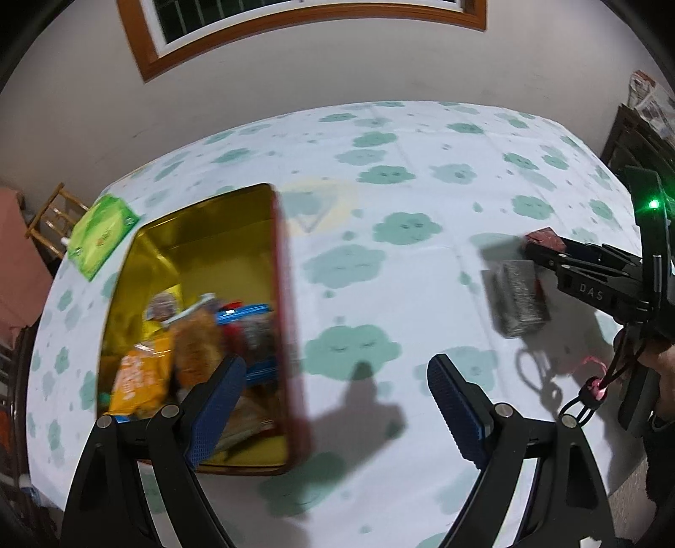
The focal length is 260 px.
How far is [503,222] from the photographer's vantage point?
234 millimetres

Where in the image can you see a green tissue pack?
[101,236]

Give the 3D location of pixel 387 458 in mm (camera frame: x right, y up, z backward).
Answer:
(34, -115, -143)

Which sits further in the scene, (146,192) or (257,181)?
(146,192)

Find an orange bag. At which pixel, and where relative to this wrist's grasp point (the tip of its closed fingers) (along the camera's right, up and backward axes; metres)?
[137, 377], offset (-0.143, -0.031, -0.007)

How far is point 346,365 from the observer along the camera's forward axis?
0.594 ft

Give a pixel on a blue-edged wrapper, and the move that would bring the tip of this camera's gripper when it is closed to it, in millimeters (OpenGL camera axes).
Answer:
[247, 312], offset (-64, 16, -48)

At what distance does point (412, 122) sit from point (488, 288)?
33.2 cm

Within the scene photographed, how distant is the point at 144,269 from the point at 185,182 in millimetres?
197

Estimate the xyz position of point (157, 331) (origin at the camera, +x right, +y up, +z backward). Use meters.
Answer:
(-0.165, -0.042, -0.196)

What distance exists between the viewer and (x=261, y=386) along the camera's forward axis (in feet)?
0.560

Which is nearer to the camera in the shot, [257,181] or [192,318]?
[192,318]

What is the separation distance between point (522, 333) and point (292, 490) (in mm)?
213

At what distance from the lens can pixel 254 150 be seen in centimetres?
36.4

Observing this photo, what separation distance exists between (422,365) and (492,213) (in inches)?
7.48

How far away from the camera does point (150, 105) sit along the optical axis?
2.399ft

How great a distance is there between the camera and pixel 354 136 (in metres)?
0.350

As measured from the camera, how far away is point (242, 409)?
0.134m

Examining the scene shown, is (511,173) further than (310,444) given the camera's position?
Yes

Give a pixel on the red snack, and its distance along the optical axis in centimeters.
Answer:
(544, 237), 18.8 centimeters

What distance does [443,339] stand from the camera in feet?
0.597
